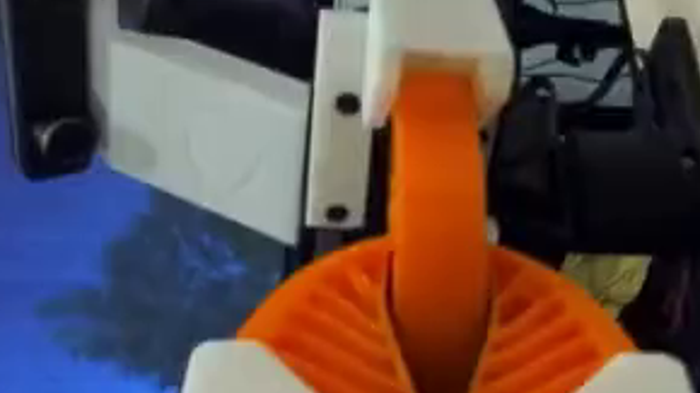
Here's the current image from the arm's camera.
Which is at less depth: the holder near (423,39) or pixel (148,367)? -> the holder near (423,39)
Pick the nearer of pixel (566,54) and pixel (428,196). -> pixel (428,196)
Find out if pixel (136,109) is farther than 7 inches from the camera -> yes
